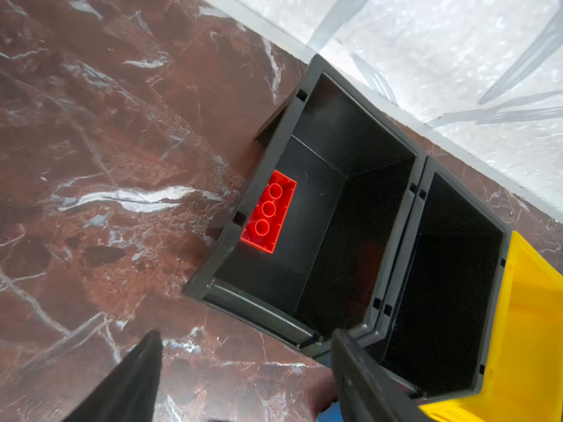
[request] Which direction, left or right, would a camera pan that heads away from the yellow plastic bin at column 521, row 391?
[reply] left
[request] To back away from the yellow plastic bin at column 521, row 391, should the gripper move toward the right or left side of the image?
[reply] left
